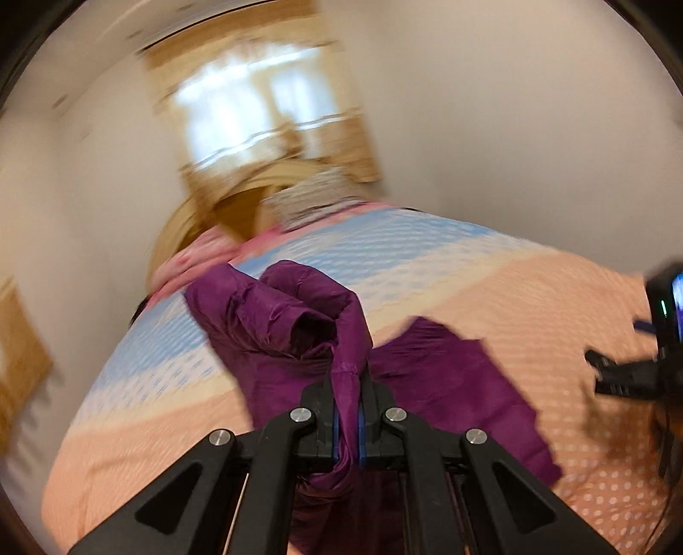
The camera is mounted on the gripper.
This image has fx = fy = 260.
Operator: Is pixel (440, 126) nearer to the point the photo was taken from than pixel (200, 249)?
Robot: Nope
Operator: Pixel (122, 313) closer than pixel (536, 252)?
Robot: Nope
Operator: Let me know the depth of pixel (379, 197). Answer in m.
Robot: ~1.95 m
Operator: How far is pixel (149, 231) from where the picture was taken, in m?
Robot: ~1.55 m
Operator: How far apart, point to point, are pixel (440, 126) and pixel (122, 313), in m?
Robot: ~2.97 m
